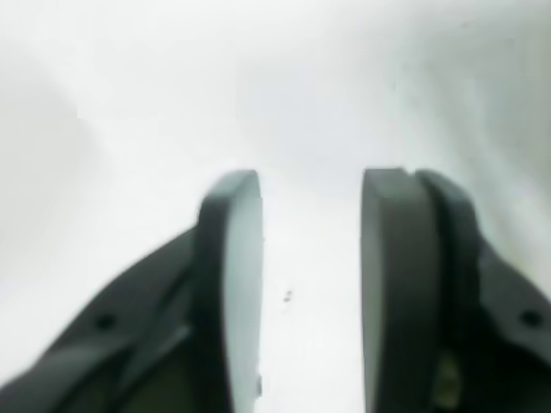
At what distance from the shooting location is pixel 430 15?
20.1 centimetres

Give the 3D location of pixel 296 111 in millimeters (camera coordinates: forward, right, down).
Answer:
(182, 6, -25)

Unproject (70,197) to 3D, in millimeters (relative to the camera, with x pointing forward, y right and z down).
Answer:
(163, -47, -2)

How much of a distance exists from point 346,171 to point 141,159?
0.055m

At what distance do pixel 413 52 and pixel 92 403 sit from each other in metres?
0.152

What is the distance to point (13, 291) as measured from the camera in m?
0.157

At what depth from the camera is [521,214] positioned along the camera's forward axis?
0.672ft

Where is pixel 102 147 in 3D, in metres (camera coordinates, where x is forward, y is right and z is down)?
(0.166, -0.040, -0.014)

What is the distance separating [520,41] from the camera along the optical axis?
0.212m

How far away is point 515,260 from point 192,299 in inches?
5.58

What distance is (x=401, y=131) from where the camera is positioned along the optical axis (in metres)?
0.193

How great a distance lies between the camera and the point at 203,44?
0.578ft

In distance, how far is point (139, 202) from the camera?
0.549 feet

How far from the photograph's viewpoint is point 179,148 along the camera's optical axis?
171mm

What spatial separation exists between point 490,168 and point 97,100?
114 mm

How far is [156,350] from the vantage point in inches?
3.23

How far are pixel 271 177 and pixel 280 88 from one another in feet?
0.078

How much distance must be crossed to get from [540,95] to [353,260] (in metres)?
0.086
